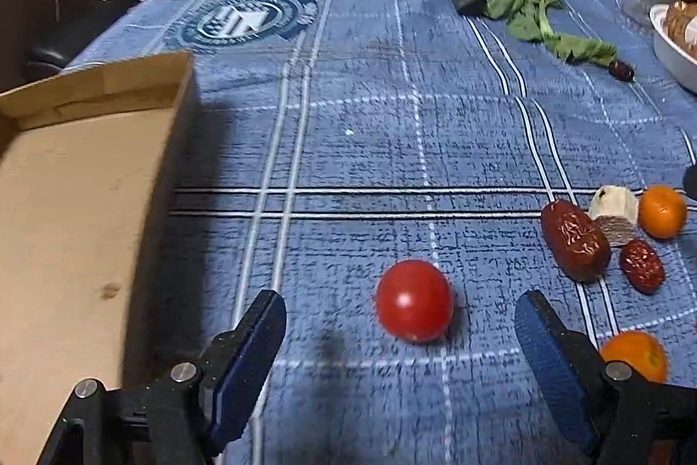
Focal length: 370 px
the shallow cardboard tray seen at (88, 158)/the cherry tomato seen at (414, 297) farther from lens	shallow cardboard tray
the cherry tomato seen at (414, 297) aperture needed (mm)	28
the shallow cardboard tray seen at (88, 158) to the cherry tomato seen at (414, 297) straight line (mm)	224
